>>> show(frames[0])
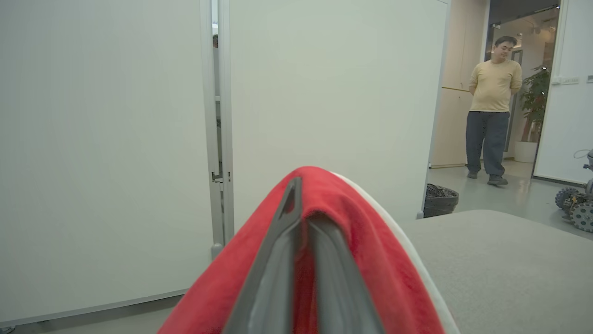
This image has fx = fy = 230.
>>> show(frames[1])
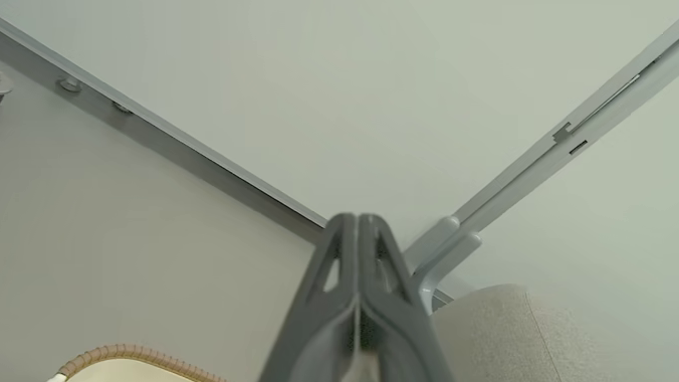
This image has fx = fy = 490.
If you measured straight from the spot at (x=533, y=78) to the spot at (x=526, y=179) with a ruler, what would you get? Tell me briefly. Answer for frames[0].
It comes to 1.56 metres.

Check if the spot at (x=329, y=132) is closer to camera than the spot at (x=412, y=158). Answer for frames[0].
Yes

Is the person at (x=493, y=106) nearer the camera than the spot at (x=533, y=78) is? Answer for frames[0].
Yes

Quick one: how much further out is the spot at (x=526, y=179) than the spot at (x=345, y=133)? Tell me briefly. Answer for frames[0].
1.73 metres farther.

